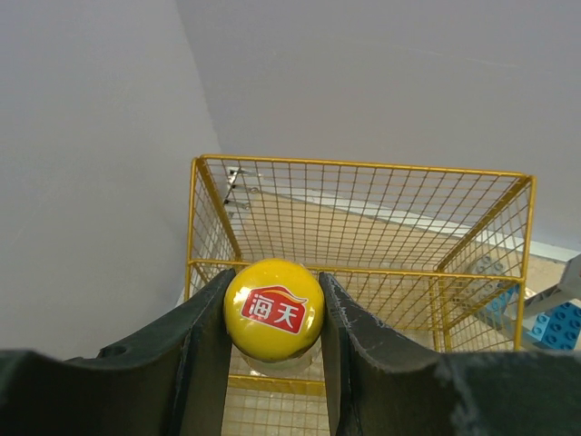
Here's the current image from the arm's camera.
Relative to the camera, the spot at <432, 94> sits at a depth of 362 mm.
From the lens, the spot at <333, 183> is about 513 mm away.
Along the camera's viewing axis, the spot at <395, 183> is 473 mm out.
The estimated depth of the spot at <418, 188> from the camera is 474 mm.
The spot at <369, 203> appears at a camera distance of 522 mm.
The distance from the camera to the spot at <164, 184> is 413 mm.
